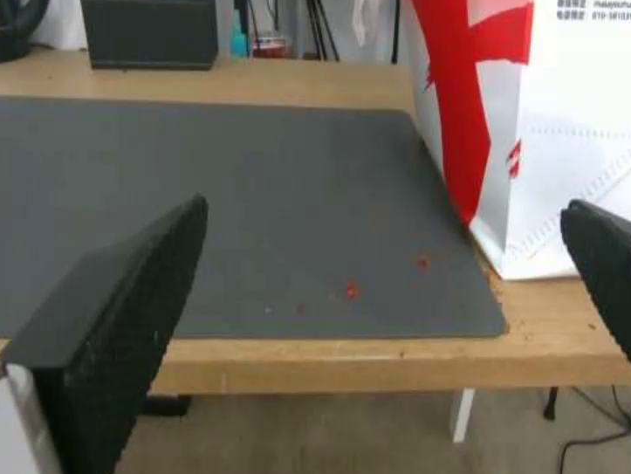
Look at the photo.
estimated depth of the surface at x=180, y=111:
603 mm.
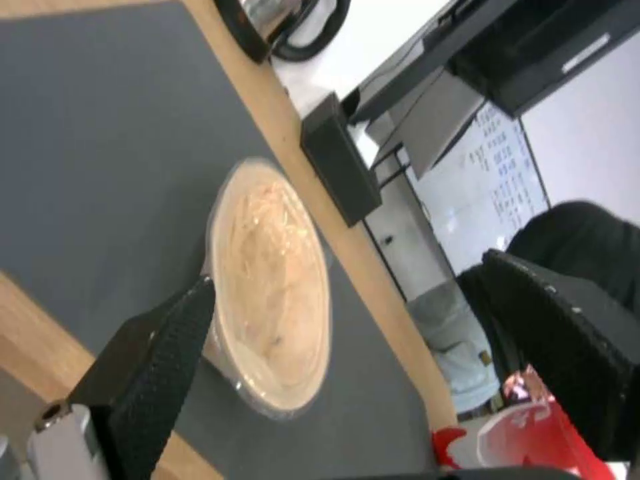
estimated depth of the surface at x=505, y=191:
2631 mm.
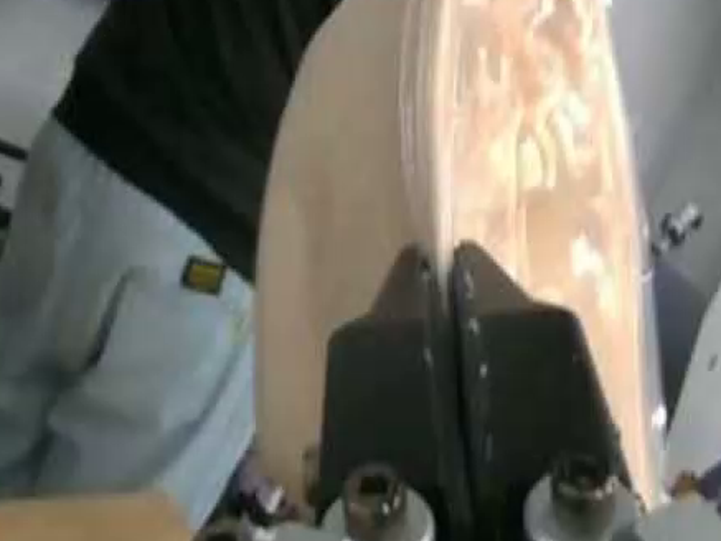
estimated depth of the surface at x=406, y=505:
99 mm.
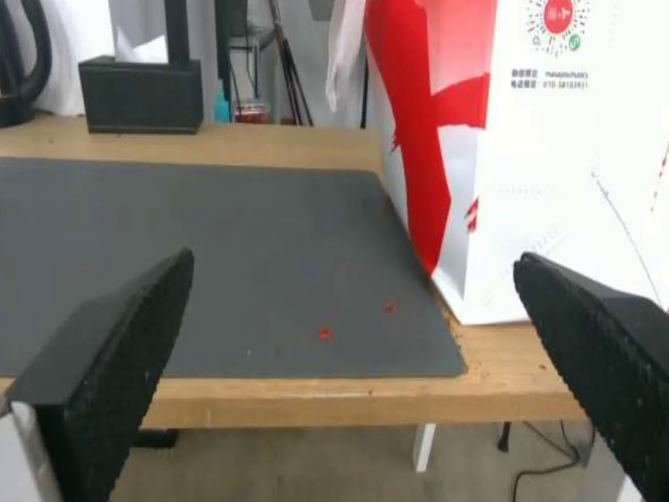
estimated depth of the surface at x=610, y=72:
262 mm.
